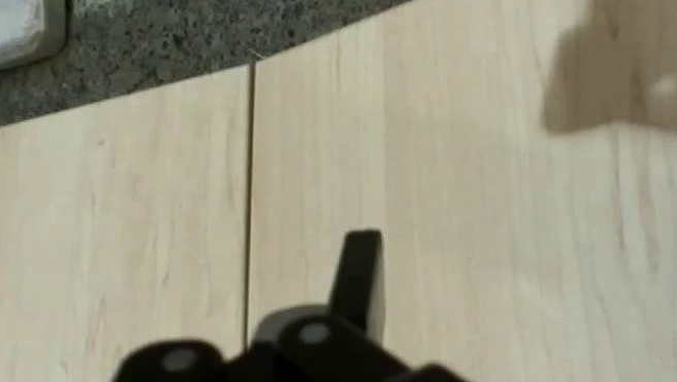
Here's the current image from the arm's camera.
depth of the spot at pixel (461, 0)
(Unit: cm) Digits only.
26.7
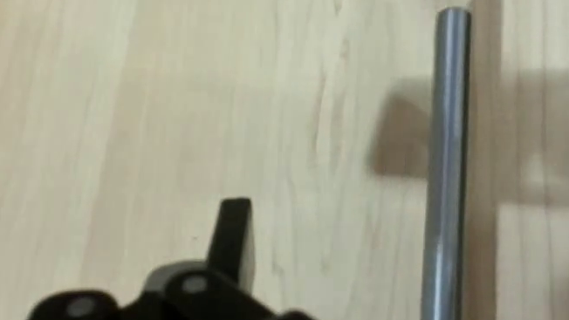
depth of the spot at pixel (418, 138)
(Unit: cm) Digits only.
22.6
